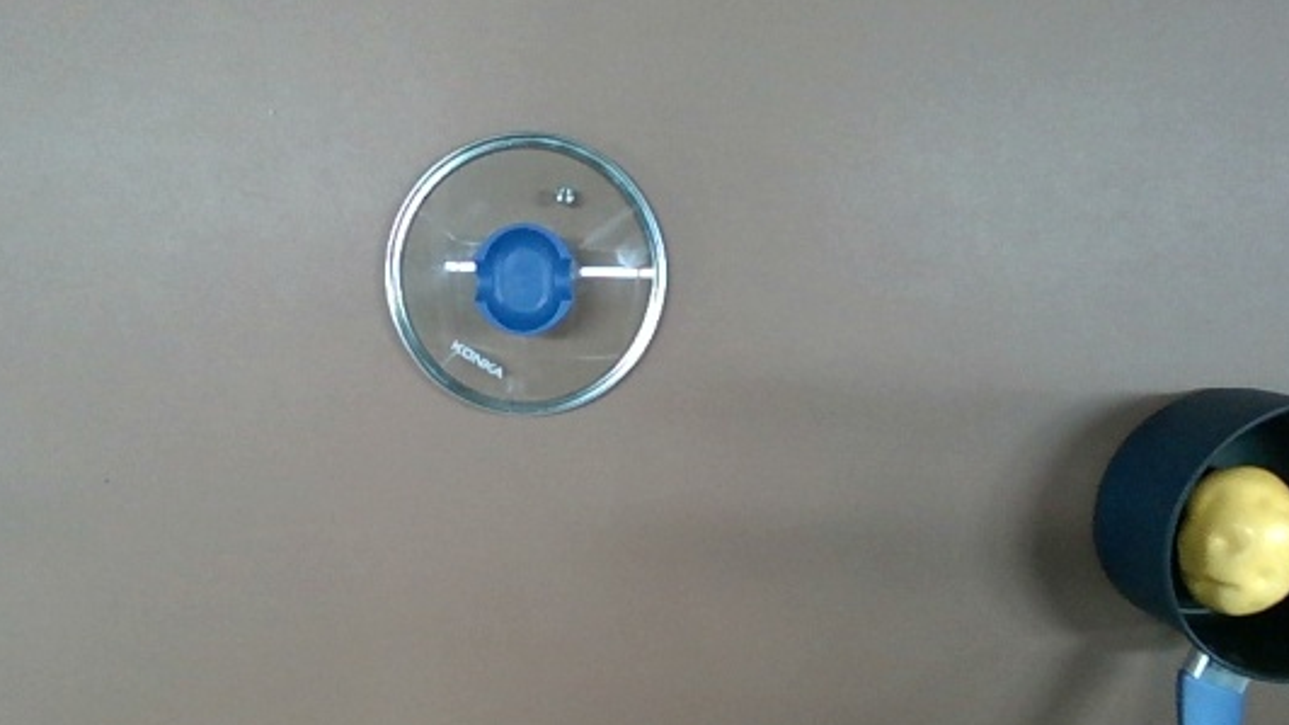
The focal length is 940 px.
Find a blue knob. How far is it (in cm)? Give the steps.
Position in the image: (524, 265)
Endpoints: (525, 224), (525, 335)
Span in pixels = 335 - 224 = 111 px
Physical span ~ 6.2 cm
Distance from the camera = focal length * physical span / span in pixels = 940 * 6.2 / 111 = 52.5 cm
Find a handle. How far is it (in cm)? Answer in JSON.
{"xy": [1210, 689], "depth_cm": 55.4}
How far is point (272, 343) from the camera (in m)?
0.59
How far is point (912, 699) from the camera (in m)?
0.64
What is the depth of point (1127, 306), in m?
0.59
